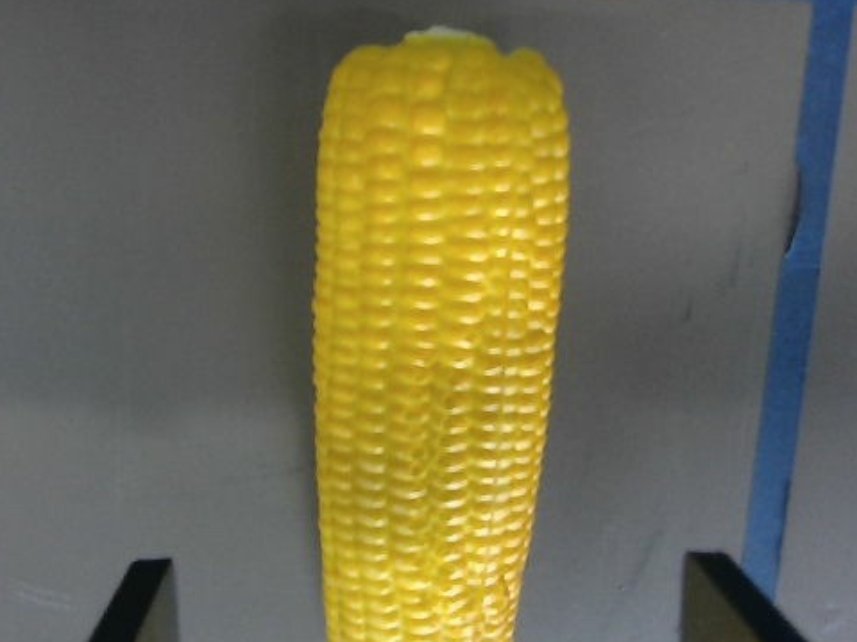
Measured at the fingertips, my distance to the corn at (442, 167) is 79 millimetres.
